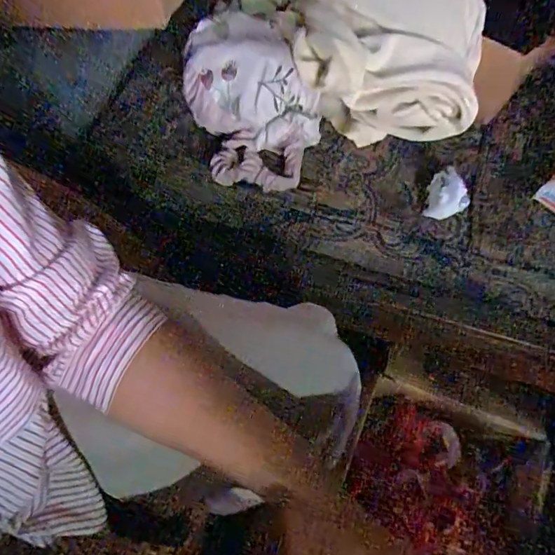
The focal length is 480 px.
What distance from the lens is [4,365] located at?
0.25 metres

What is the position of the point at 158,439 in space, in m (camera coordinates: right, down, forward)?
(-0.087, 0.119, 0.349)

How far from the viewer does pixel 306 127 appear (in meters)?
0.51

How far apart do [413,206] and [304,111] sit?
16.4 centimetres

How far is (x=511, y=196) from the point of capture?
55.6 centimetres

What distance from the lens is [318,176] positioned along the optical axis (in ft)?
1.82

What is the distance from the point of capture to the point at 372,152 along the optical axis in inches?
22.83

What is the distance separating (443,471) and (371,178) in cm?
41.9

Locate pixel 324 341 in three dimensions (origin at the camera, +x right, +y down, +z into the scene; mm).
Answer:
(38, 52, 385)

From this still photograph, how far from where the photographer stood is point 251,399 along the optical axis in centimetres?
35.2

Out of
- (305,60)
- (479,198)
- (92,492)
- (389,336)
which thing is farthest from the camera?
(389,336)

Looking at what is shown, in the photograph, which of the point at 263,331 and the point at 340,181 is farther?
the point at 340,181

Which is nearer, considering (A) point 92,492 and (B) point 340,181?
(A) point 92,492

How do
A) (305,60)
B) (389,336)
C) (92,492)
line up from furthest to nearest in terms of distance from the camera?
(389,336) > (305,60) > (92,492)

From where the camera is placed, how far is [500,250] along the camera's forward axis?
1.736 feet

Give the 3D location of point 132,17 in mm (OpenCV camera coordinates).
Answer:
(-137, -246, 453)

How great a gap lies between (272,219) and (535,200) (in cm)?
30.5

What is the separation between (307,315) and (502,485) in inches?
17.07

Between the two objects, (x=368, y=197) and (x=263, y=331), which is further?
(x=368, y=197)

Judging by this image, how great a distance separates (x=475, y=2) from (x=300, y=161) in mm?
260

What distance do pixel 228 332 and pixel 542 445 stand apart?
0.48 m

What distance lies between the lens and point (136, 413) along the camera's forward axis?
345 mm

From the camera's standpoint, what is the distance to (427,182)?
55.9 centimetres
